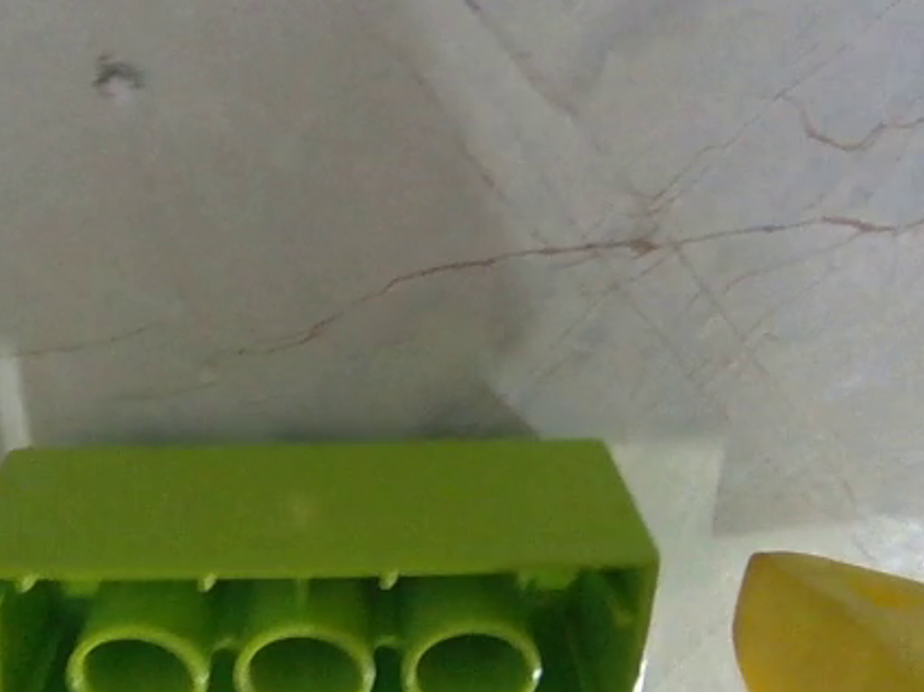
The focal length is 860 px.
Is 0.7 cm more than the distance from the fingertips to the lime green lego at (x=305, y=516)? no
